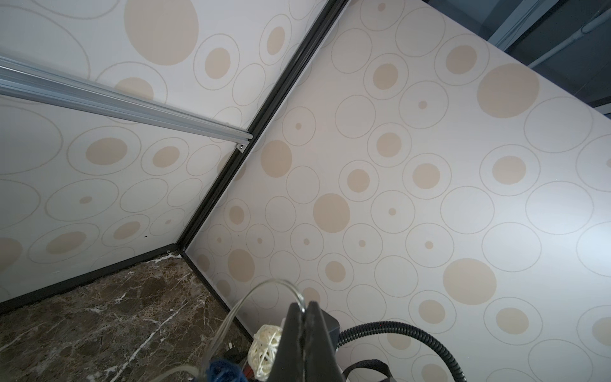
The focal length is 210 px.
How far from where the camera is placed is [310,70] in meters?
0.595

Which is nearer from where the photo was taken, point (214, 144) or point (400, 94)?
point (400, 94)

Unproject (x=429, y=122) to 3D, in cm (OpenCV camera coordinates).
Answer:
(29.9, -15.3, 50.6)

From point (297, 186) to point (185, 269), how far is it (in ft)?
1.429

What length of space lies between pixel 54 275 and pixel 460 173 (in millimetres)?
922

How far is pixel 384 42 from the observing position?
52.6cm

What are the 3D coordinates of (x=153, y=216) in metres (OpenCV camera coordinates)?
(-0.409, 0.065, 0.584)

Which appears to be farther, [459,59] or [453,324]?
[453,324]

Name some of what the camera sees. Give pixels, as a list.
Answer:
- string lights [250, 297]

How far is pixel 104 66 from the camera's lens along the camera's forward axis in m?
0.296

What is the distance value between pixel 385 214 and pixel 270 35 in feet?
1.583

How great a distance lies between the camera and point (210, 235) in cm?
74.8

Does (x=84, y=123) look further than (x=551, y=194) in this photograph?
No

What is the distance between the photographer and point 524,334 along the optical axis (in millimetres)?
473

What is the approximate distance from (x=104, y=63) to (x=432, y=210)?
66.2cm

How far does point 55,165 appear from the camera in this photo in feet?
1.091

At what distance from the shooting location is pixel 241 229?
0.705m

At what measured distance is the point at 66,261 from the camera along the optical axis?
0.466 metres
